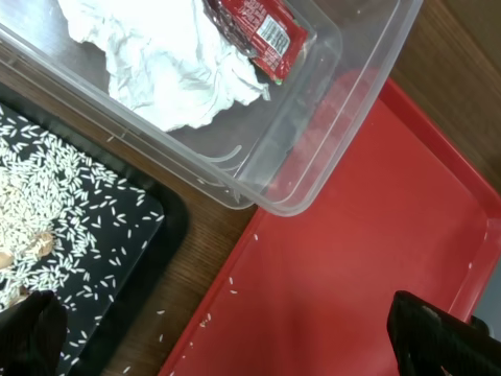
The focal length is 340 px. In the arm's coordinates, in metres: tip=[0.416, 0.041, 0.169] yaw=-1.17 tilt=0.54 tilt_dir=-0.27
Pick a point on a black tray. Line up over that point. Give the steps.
Black tray: at (138, 245)
Going straight down, the gripper lands at: (145, 222)
Error right in the image: about -0.005 m
Error up in the image: about -0.017 m
Image right, in the arm's axes = (cos(yaw), sin(yaw)) = (cos(-1.17), sin(-1.17)) = (0.390, -0.921)
Image up, in the arm's axes = (-sin(yaw), cos(yaw)) = (0.921, 0.390)
Move = error right * image right + error up * image up = -0.005 * (0.390, -0.921) + (-0.017) * (0.921, 0.390) = (-0.018, -0.002) m
Target = tip + move = (0.416, 0.041) + (-0.018, -0.002) = (0.398, 0.039) m
Distance to move = sqrt((-0.018)^2 + (-0.002)^2) = 0.018 m
Lined up already (within 0.02 m)? 0.018 < 0.02, so yes
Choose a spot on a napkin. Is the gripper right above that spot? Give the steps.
Napkin: at (170, 72)
Going straight down, the gripper lands at: (145, 222)
Error right in the image: about 0.016 m
Error up in the image: about 0.112 m
Image right, in the arm's axes = (cos(yaw), sin(yaw)) = (cos(-1.17), sin(-1.17)) = (0.390, -0.921)
Image up, in the arm's axes = (-sin(yaw), cos(yaw)) = (0.921, 0.390)
Move = error right * image right + error up * image up = 0.016 * (0.390, -0.921) + 0.112 * (0.921, 0.390) = (0.109, 0.029) m
Target = tip + move = (0.416, 0.041) + (0.109, 0.029) = (0.525, 0.070) m
Distance to move = sqrt(0.109^2 + 0.029^2) = 0.113 m
Lined up (within 0.02 m)? 0.113 >= 0.02, so no
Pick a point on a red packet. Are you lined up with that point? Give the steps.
Red packet: at (257, 25)
Going straight down, the gripper lands at: (145, 222)
Error right in the image: about 0.082 m
Error up in the image: about 0.153 m
Image right, in the arm's axes = (cos(yaw), sin(yaw)) = (cos(-1.17), sin(-1.17)) = (0.390, -0.921)
Image up, in the arm's axes = (-sin(yaw), cos(yaw)) = (0.921, 0.390)
Move = error right * image right + error up * image up = 0.082 * (0.390, -0.921) + 0.153 * (0.921, 0.390) = (0.173, -0.016) m
Target = tip + move = (0.416, 0.041) + (0.173, -0.016) = (0.589, 0.025) m
Distance to move = sqrt(0.173^2 + (-0.016)^2) = 0.174 m
Lined up (within 0.02 m)? 0.174 >= 0.02, so no
